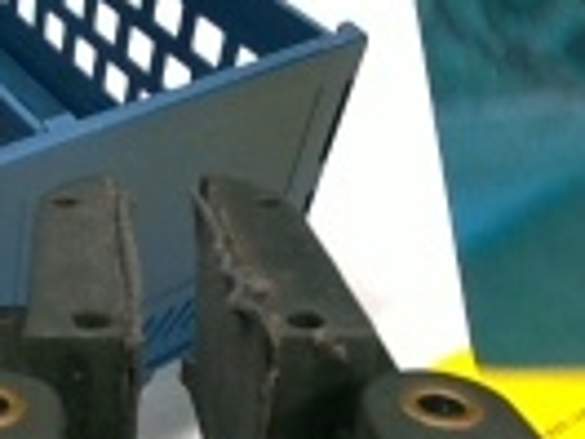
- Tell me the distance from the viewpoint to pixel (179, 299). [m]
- Around 0.247 m.
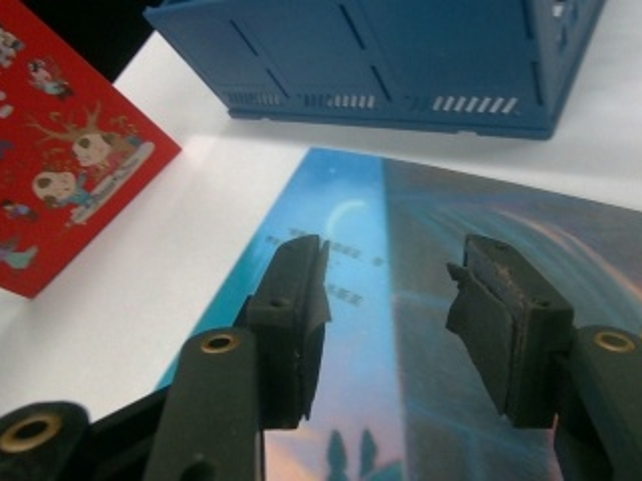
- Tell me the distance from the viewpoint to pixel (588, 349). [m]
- Around 0.063 m.
